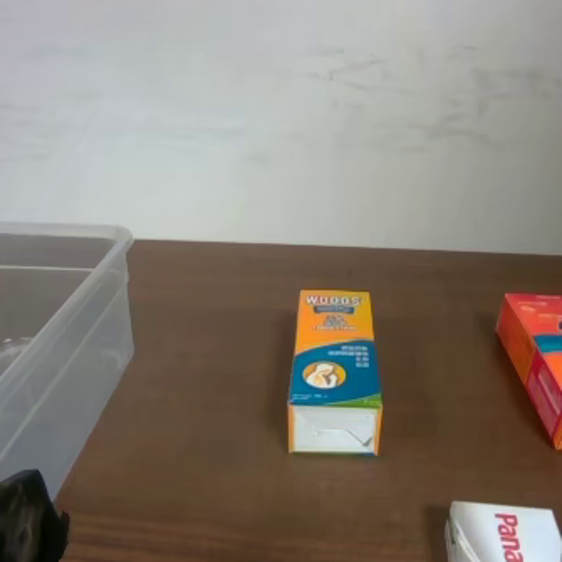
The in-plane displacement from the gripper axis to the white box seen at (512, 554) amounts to 9.2 centimetres to the right and 13.9 centimetres down.
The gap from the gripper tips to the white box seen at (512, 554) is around 19.9 centimetres.
